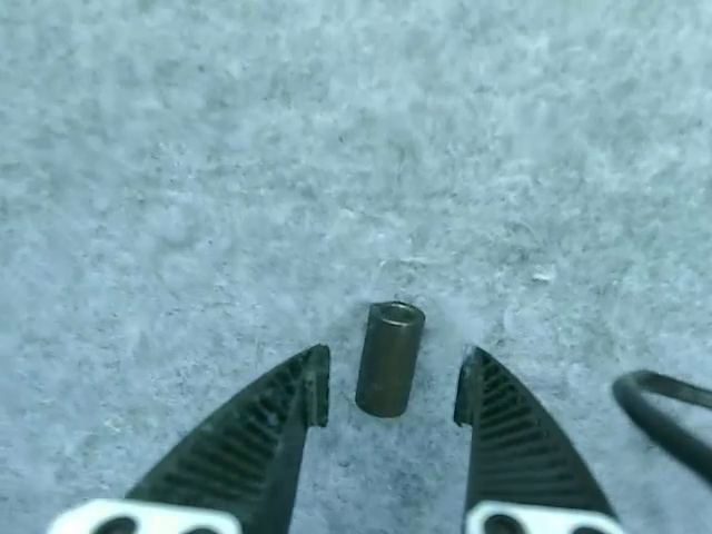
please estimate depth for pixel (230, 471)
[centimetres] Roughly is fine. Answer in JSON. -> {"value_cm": 8}
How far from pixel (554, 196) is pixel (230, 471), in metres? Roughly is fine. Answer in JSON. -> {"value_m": 0.12}
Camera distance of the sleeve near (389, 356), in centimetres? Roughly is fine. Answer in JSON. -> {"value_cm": 16}
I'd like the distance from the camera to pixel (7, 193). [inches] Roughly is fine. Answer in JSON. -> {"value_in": 7}
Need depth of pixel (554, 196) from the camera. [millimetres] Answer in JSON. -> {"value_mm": 150}
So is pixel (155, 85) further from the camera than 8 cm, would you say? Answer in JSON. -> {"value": true}
